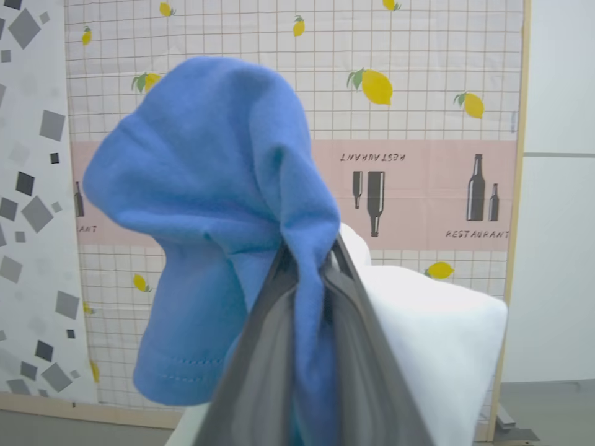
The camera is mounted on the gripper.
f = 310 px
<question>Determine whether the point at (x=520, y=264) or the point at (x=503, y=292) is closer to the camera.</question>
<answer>point at (x=503, y=292)</answer>
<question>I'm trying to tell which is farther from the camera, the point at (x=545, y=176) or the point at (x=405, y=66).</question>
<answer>point at (x=545, y=176)</answer>
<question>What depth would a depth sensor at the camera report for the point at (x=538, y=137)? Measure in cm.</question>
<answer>96</answer>
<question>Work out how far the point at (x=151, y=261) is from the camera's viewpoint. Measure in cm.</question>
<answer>90</answer>
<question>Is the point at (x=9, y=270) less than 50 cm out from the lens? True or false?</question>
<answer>false</answer>
